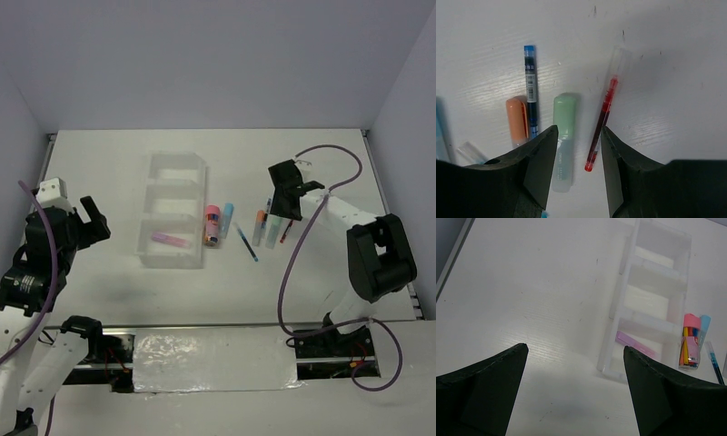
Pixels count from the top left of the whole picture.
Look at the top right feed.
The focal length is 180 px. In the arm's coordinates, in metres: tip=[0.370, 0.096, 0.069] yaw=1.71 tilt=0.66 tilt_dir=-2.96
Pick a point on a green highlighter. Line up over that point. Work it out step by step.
Green highlighter: pixel (564, 131)
Going straight down, the gripper lands at: (582, 114)
Gap right in the picture ~ -0.020 m
Gap up in the picture ~ -0.017 m
Picture right, in the arm's axes = (cos(yaw), sin(yaw)) = (cos(1.71), sin(1.71)) = (-0.139, 0.990)
Picture up, in the arm's axes = (-sin(yaw), cos(yaw)) = (-0.990, -0.139)
Move = gap right * picture right + gap up * picture up = -0.020 * (-0.139, 0.990) + (-0.017) * (-0.990, -0.139) = (0.020, -0.017) m
New position = tip + move = (0.370, 0.096) + (0.020, -0.017) = (0.390, 0.079) m
Length of the move = sqrt(0.020**2 + (-0.017)**2) = 0.026 m
Lined up already (within 0.02 m)? 0.026 >= 0.02, so no
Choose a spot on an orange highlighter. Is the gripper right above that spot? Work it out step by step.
Orange highlighter: pixel (517, 120)
Going straight down, the gripper lands at: (582, 114)
Gap right in the picture ~ -0.068 m
Gap up in the picture ~ -0.003 m
Picture right, in the arm's axes = (cos(yaw), sin(yaw)) = (cos(1.71), sin(1.71)) = (-0.139, 0.990)
Picture up, in the arm's axes = (-sin(yaw), cos(yaw)) = (-0.990, -0.139)
Move = gap right * picture right + gap up * picture up = -0.068 * (-0.139, 0.990) + (-0.003) * (-0.990, -0.139) = (0.012, -0.067) m
New position = tip + move = (0.370, 0.096) + (0.012, -0.067) = (0.382, 0.029) m
Length of the move = sqrt(0.012**2 + (-0.067)**2) = 0.068 m
Lined up (within 0.02 m)? 0.068 >= 0.02, so no
